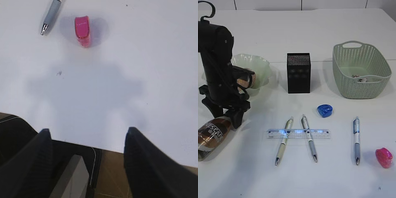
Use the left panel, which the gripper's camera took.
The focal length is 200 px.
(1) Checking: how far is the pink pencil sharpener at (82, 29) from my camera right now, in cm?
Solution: 25.9
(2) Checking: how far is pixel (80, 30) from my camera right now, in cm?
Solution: 25.9
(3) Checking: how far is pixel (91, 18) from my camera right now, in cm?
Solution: 29.7
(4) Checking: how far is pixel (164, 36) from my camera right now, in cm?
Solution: 29.1
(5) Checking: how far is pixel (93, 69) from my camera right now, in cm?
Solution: 29.5
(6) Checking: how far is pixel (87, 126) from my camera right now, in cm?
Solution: 29.3
